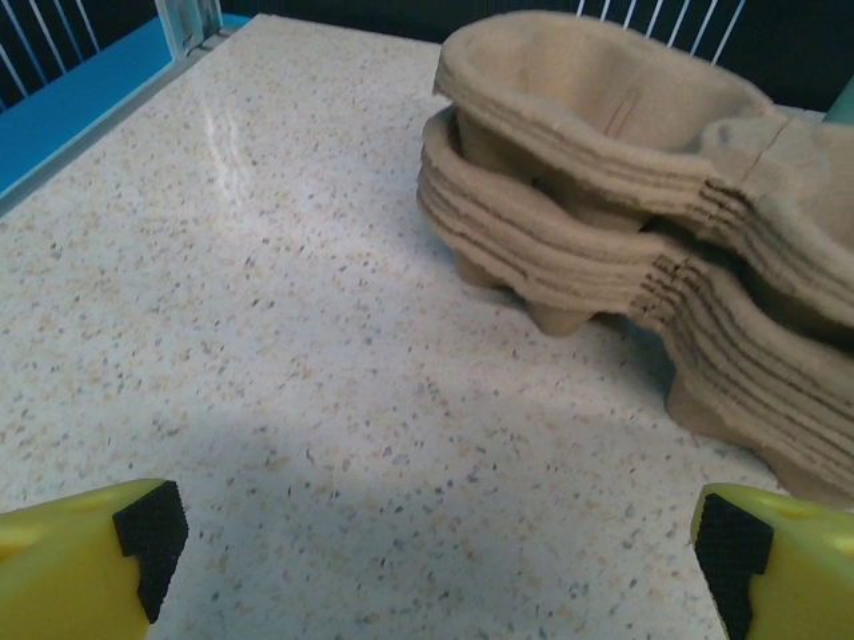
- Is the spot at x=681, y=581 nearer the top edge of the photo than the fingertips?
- no
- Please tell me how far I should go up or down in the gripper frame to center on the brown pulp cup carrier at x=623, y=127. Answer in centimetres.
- up 4.7 cm
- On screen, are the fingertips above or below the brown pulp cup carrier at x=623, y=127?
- below
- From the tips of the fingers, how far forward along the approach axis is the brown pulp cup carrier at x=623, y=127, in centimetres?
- around 15.3 cm
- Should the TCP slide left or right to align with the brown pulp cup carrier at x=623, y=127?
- right
